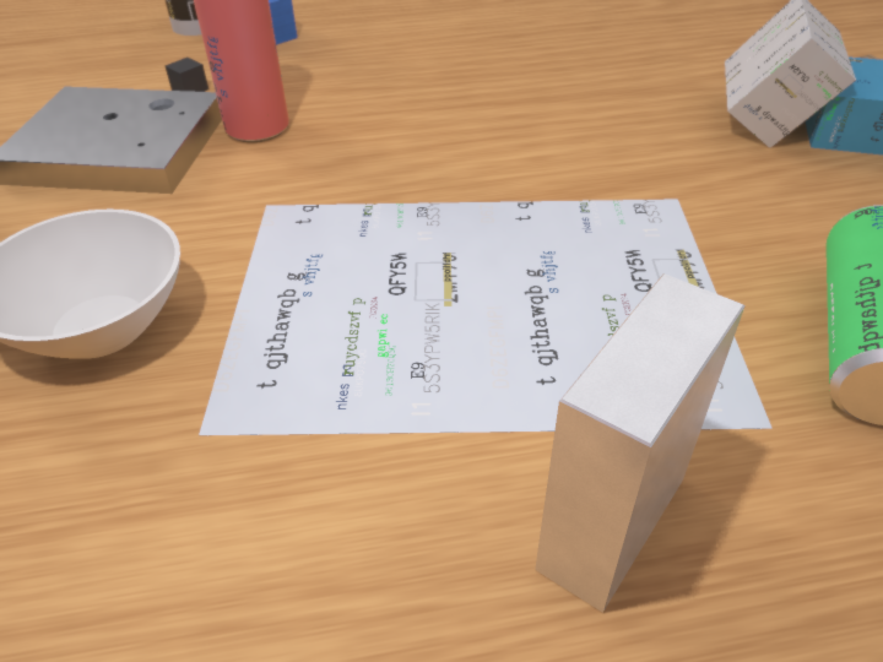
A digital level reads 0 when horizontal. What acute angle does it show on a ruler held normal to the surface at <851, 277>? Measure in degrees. 38
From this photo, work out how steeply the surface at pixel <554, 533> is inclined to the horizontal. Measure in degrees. 90
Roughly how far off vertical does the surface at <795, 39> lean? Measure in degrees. 35
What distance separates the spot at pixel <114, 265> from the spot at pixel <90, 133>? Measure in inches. 6.8
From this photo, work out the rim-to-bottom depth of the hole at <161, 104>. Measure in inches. 0.2
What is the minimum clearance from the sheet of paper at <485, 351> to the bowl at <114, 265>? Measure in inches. 1.6
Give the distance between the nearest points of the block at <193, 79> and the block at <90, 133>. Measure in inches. 1.1
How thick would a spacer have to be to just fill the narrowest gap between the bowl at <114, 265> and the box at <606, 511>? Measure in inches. 9.3
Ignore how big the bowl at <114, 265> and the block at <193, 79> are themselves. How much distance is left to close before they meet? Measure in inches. 9.4
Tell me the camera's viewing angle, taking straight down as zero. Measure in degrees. 46
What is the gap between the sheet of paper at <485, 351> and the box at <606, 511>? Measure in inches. 0.5
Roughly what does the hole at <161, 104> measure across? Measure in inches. 0.8
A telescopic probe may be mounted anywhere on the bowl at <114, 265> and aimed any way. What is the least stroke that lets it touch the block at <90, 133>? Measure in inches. 3.5
